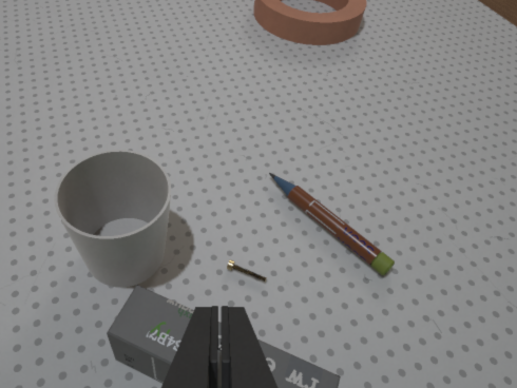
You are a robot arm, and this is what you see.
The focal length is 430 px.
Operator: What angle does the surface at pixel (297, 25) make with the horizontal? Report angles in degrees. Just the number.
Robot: 90
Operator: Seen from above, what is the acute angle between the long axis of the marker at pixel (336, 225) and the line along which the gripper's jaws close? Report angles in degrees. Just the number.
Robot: 47
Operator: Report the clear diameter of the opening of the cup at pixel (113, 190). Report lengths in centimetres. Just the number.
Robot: 5.3
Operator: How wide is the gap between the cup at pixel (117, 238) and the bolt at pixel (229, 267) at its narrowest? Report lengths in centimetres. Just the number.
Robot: 3.7
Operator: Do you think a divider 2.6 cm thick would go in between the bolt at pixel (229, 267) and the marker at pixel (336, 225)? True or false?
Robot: true
